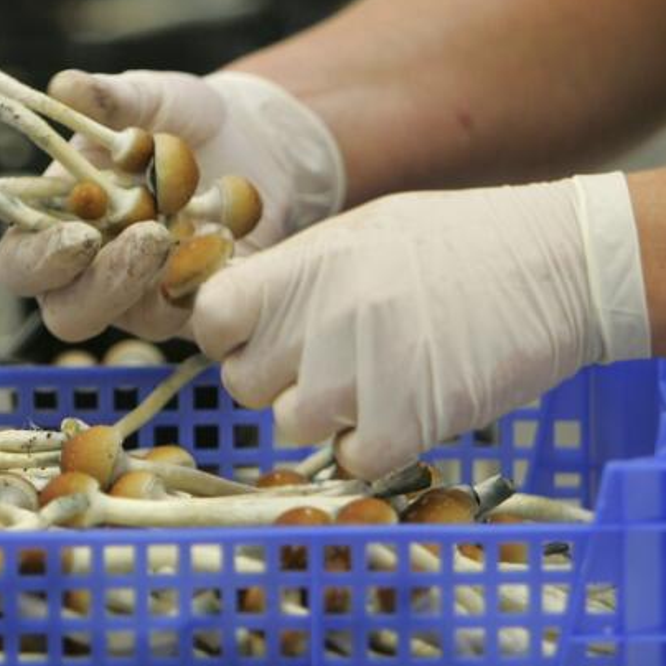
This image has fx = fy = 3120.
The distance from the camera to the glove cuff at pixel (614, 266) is 1.097 m.
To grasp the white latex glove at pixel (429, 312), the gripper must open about 0.084 m.
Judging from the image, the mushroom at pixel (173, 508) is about 0.099 m long.
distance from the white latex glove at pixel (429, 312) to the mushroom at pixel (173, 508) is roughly 0.115 m
